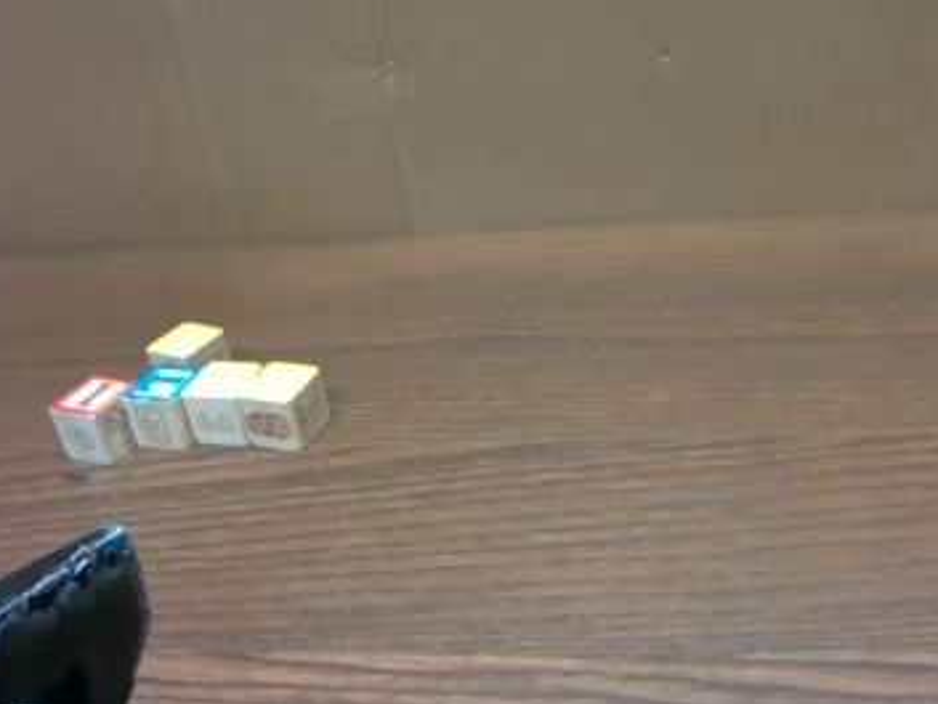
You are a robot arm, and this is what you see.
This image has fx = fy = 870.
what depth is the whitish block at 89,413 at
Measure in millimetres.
413
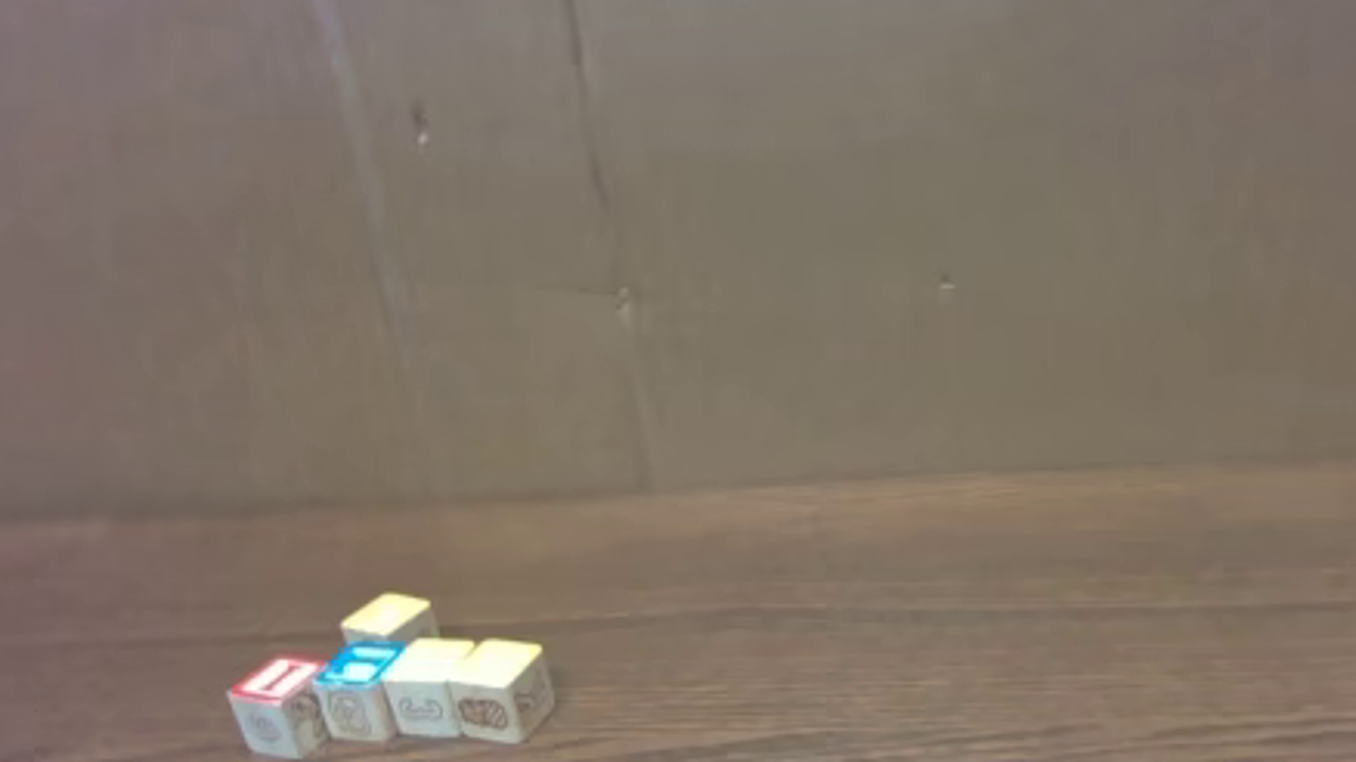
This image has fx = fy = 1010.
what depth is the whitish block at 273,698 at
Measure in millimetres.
413
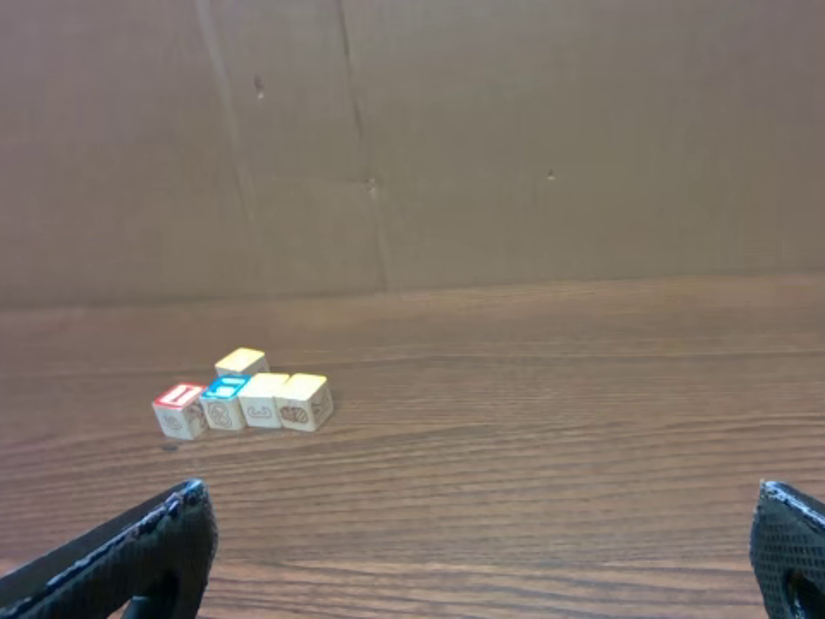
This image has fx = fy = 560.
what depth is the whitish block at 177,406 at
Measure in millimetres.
413
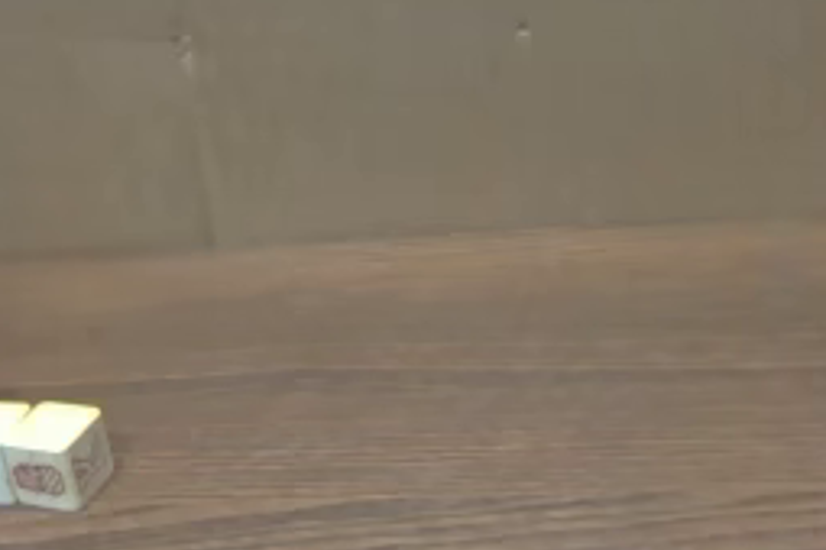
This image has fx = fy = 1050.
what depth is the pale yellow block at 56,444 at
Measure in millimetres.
413
